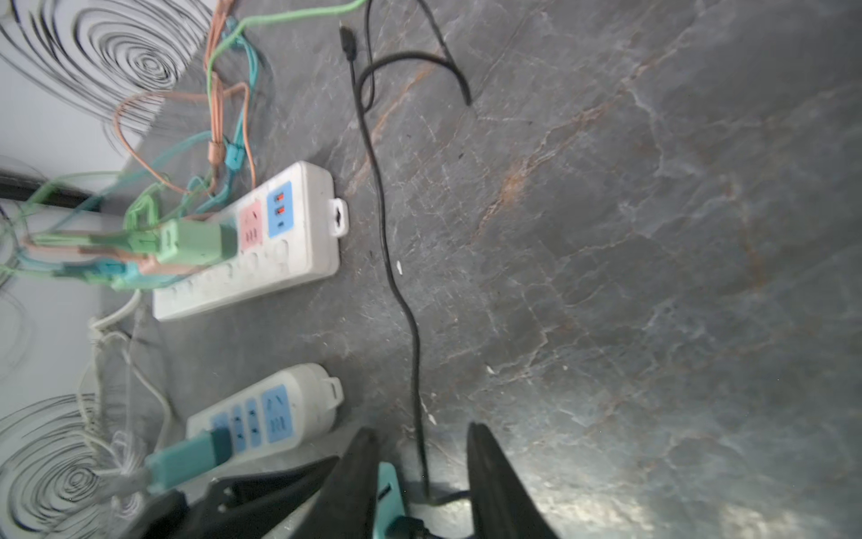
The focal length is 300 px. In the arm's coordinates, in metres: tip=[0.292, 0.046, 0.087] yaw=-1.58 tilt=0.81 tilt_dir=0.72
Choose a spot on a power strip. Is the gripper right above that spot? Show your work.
Power strip: pixel (279, 252)
Going straight down, the gripper lands at: (502, 382)
Gap right in the image ~ -0.157 m
Gap up in the image ~ 0.075 m
Image right, in the arm's axes = (cos(yaw), sin(yaw)) = (cos(-1.58), sin(-1.58)) = (-0.009, -1.000)
Image up, in the arm's axes = (-sin(yaw), cos(yaw)) = (1.000, -0.009)
Move = gap right * image right + gap up * image up = -0.157 * (-0.009, -1.000) + 0.075 * (1.000, -0.009) = (0.076, 0.156) m
Target = tip + move = (0.292, 0.046) + (0.076, 0.156) = (0.368, 0.202) m
Length of the move = sqrt(0.076**2 + 0.156**2) = 0.174 m
Lined up (within 0.02 m)? 0.174 >= 0.02, so no
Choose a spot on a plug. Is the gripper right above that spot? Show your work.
Plug: pixel (387, 490)
Going straight down, the gripper lands at: (502, 382)
Gap right in the image ~ -0.069 m
Gap up in the image ~ -0.066 m
Image right, in the arm's axes = (cos(yaw), sin(yaw)) = (cos(-1.58), sin(-1.58)) = (-0.009, -1.000)
Image up, in the arm's axes = (-sin(yaw), cos(yaw)) = (1.000, -0.009)
Move = gap right * image right + gap up * image up = -0.069 * (-0.009, -1.000) + (-0.066) * (1.000, -0.009) = (-0.065, 0.070) m
Target = tip + move = (0.292, 0.046) + (-0.065, 0.070) = (0.227, 0.116) m
Length of the move = sqrt((-0.065)**2 + 0.070**2) = 0.096 m
Lined up (within 0.02 m)? 0.096 >= 0.02, so no
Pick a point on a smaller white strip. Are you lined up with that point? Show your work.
Smaller white strip: pixel (299, 405)
Going straight down, the gripper lands at: (502, 382)
Gap right in the image ~ -0.134 m
Gap up in the image ~ -0.026 m
Image right, in the arm's axes = (cos(yaw), sin(yaw)) = (cos(-1.58), sin(-1.58)) = (-0.009, -1.000)
Image up, in the arm's axes = (-sin(yaw), cos(yaw)) = (1.000, -0.009)
Move = gap right * image right + gap up * image up = -0.134 * (-0.009, -1.000) + (-0.026) * (1.000, -0.009) = (-0.025, 0.134) m
Target = tip + move = (0.292, 0.046) + (-0.025, 0.134) = (0.267, 0.180) m
Length of the move = sqrt((-0.025)**2 + 0.134**2) = 0.136 m
Lined up (within 0.02 m)? 0.136 >= 0.02, so no
